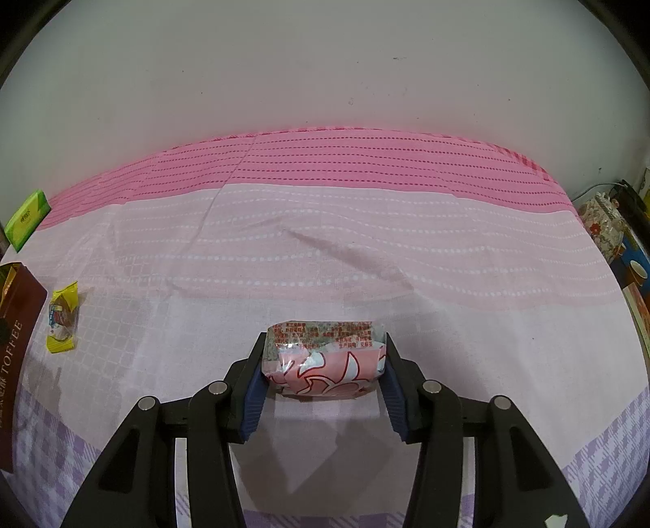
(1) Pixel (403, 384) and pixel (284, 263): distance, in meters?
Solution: Close to 0.106 m.
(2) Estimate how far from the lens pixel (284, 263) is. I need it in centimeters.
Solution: I'd estimate 15.7 cm.
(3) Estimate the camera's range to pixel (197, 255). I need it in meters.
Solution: Roughly 0.163 m.
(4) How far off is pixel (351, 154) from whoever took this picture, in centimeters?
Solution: Estimated at 26.1 cm.
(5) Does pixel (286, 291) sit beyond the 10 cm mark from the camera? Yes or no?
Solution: Yes.
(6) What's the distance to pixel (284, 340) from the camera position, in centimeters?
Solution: I'd say 9.4 cm.
